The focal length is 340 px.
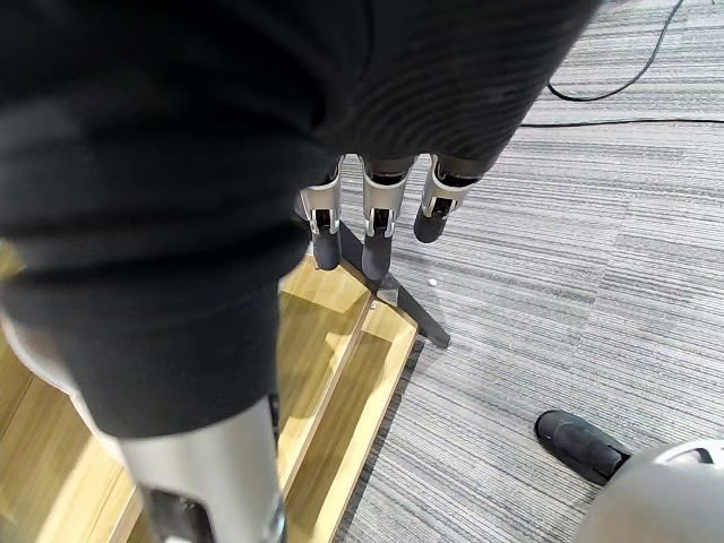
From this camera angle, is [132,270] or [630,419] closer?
[132,270]

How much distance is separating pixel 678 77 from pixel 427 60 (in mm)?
824

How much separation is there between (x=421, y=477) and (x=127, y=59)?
25.34 inches

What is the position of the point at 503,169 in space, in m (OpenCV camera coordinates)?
(0.298, -0.226, 0.671)

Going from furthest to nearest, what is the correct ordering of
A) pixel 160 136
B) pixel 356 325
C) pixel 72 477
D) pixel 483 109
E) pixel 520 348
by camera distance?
pixel 520 348
pixel 356 325
pixel 72 477
pixel 483 109
pixel 160 136

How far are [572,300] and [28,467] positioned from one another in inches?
27.78

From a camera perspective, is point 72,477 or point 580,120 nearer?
point 72,477

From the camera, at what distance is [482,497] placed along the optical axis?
1.687 feet

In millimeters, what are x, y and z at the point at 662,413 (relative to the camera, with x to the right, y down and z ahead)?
(415, 173, 450)

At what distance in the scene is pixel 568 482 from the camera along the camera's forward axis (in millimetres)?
473

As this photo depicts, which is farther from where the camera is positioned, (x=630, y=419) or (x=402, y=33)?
(x=630, y=419)

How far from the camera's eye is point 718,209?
0.49 meters

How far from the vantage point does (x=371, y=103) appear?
0.203 feet

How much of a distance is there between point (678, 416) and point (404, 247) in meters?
0.49

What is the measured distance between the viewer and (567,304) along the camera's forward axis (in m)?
0.54

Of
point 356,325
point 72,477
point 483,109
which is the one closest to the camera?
point 483,109

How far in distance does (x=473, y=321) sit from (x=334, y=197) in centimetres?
53.8

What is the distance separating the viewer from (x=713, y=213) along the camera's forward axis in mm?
493

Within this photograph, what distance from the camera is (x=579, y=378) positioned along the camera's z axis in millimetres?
506

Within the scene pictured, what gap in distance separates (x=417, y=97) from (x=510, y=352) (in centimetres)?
57.6

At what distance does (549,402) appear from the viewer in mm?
515

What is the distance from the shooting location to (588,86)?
64.6 centimetres

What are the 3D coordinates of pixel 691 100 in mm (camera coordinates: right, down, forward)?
(565, -306, 553)
